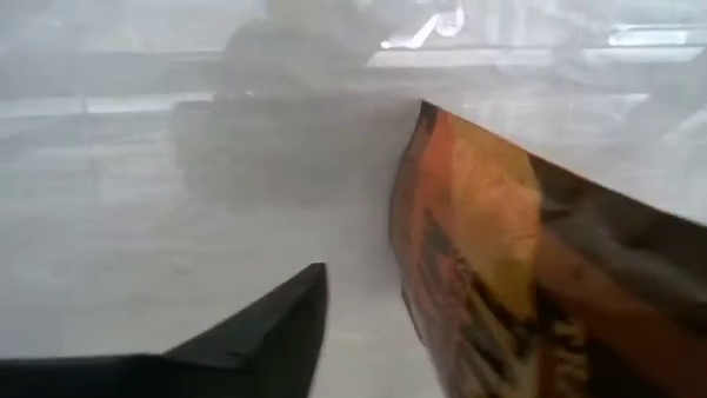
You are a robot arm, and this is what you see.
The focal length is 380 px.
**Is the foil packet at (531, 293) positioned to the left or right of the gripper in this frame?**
right

